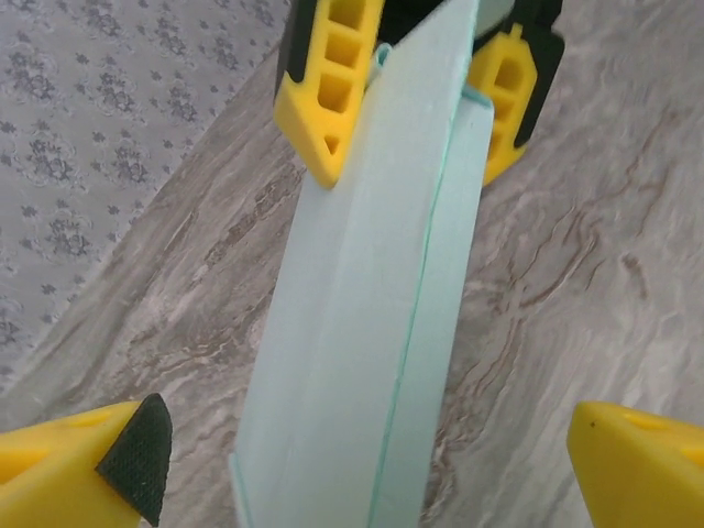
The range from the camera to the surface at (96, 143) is 0.507 m.
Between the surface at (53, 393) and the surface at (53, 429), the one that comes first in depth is the surface at (53, 429).
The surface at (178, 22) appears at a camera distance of 0.581 m.
